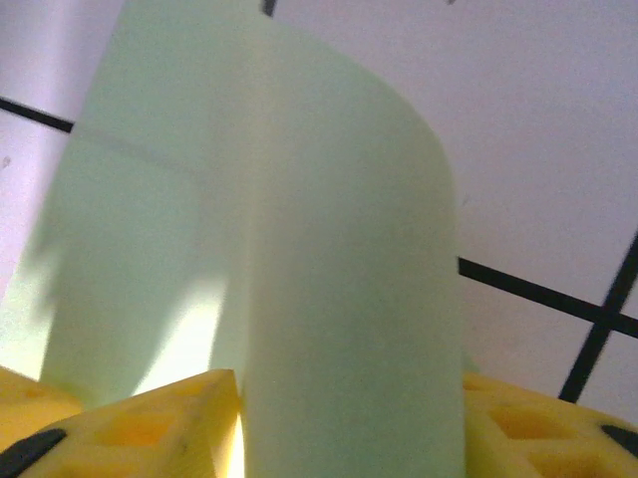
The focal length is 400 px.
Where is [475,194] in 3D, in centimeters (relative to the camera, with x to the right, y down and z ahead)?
(3.6, -1.1, 9.1)

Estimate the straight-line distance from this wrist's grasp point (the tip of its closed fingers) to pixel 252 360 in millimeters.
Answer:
24

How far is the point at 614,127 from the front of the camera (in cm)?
8.2

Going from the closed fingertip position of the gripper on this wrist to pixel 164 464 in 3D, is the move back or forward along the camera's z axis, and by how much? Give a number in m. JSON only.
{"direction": "back", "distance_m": 0.036}

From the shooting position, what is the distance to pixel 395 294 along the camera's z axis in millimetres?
95

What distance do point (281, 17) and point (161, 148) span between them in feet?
0.16

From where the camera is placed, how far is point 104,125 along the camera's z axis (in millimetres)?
118

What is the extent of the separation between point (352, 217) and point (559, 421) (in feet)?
0.19

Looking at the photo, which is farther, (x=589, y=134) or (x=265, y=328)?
(x=265, y=328)

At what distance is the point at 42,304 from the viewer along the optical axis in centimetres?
13.3

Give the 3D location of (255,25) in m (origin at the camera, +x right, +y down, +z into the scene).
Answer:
(-0.016, -0.057, 0.102)

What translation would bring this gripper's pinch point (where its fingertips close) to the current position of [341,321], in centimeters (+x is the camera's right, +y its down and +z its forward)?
(0.4, -1.5, 0.5)

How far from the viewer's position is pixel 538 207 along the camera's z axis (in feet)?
0.29

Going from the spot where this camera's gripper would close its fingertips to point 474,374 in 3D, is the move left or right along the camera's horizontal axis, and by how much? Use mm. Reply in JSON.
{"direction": "right", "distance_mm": 31}

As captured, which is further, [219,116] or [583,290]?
[219,116]

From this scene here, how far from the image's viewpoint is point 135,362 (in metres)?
0.12

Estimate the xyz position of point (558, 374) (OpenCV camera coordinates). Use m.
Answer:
(0.056, 0.031, 0.090)

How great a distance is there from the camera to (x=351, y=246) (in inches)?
3.82

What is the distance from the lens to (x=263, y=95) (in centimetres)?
10.3

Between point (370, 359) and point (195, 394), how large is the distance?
0.04 m

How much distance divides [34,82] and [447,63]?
0.410 feet

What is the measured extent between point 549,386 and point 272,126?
3.63 inches

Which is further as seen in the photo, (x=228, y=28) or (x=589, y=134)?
(x=228, y=28)

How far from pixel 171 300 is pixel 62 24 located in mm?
90

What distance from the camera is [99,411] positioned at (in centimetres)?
7.1
